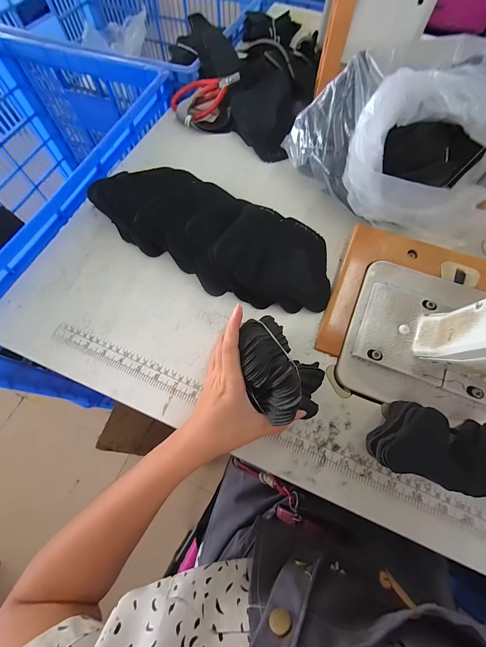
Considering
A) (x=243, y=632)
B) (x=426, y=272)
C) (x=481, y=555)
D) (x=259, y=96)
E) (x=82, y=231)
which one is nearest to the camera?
(x=243, y=632)

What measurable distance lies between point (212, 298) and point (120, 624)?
303mm

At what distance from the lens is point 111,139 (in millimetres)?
464

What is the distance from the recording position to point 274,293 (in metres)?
0.335

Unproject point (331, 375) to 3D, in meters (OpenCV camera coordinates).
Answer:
(0.108, 0.064, 0.319)

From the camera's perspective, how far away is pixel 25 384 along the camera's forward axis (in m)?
0.466

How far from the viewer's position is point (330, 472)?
0.912ft

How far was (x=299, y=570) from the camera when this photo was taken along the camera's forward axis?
0.755 feet

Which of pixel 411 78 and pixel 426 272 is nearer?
pixel 411 78

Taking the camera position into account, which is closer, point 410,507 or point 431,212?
point 410,507

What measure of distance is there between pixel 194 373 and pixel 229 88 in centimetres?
54.5

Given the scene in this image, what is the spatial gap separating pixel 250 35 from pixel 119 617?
3.294 ft

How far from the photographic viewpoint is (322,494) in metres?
0.271

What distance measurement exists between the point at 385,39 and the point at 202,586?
0.905m

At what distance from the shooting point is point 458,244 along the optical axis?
365mm

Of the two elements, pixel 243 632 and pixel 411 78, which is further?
pixel 411 78

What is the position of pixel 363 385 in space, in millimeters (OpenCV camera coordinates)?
(143, 73, 310)

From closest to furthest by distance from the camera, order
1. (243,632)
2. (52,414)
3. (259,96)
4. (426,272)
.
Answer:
(243,632) → (426,272) → (259,96) → (52,414)

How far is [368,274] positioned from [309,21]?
2.312 feet

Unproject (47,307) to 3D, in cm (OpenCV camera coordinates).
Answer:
(-26.6, -2.3, 35.5)

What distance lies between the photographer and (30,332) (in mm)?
337

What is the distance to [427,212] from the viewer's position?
0.355 m

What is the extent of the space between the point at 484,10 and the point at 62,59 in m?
1.520
